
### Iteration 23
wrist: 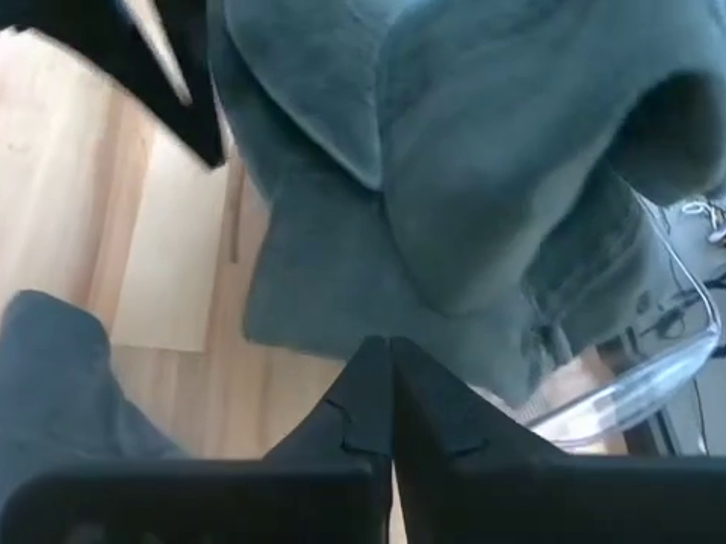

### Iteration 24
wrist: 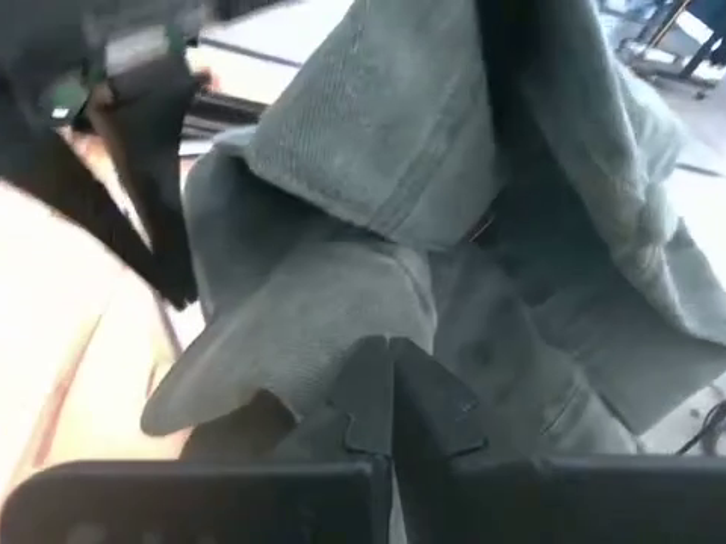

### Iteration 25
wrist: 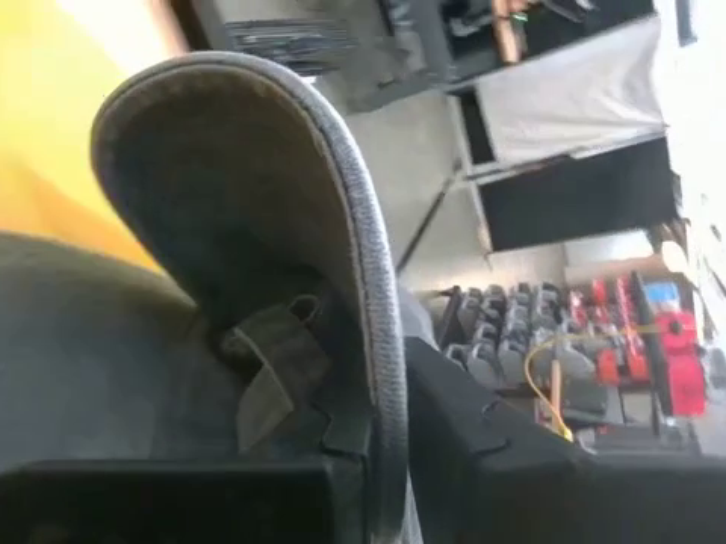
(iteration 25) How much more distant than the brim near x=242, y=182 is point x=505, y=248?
About 502.1 centimetres.
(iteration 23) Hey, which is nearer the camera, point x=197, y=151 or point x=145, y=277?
Point x=197, y=151.
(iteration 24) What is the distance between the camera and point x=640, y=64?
About 365.1 centimetres.
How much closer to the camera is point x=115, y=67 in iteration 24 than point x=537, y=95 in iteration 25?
437.1 centimetres.
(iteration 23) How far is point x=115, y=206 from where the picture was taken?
About 24.7 centimetres.
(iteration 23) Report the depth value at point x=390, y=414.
About 7.1 centimetres.
